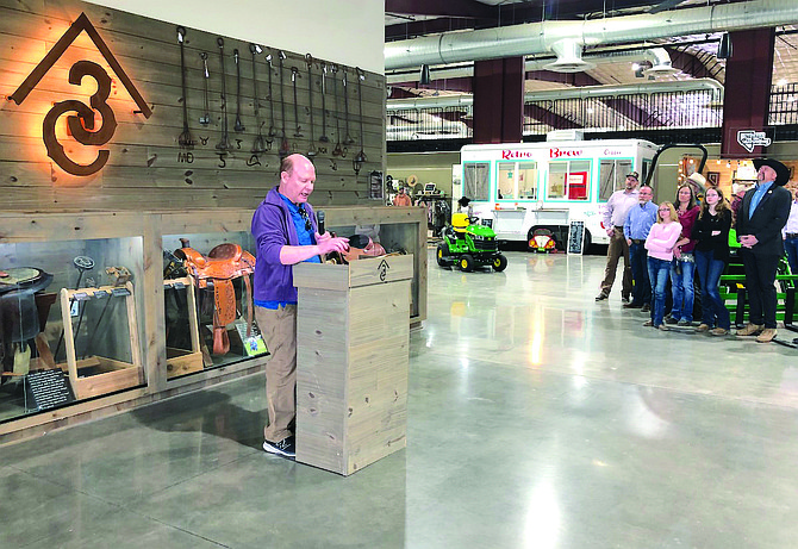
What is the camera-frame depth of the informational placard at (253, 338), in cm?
543.8
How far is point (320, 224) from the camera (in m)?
3.760
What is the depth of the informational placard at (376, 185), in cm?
728.1
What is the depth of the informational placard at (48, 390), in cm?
407.8
